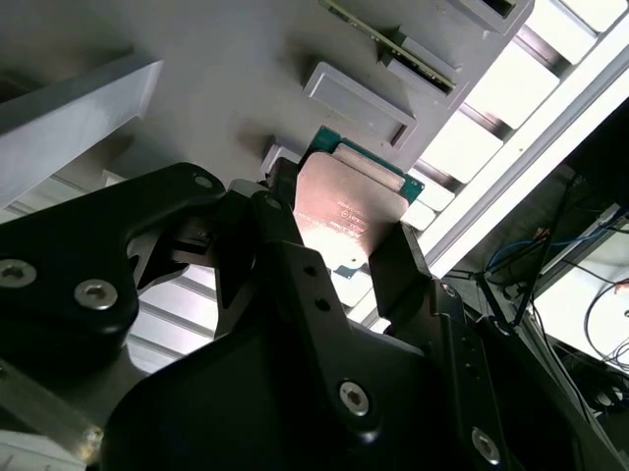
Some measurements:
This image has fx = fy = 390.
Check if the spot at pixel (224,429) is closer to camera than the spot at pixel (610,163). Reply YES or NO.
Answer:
YES.
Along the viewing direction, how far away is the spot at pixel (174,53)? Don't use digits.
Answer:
Nineteen centimetres.
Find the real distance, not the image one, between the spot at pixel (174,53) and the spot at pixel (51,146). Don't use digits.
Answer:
Nine centimetres.
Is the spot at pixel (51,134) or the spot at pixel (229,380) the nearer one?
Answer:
The spot at pixel (229,380).
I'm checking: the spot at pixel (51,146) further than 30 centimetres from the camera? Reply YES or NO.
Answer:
NO.
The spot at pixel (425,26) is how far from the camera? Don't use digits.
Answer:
Eighteen centimetres.
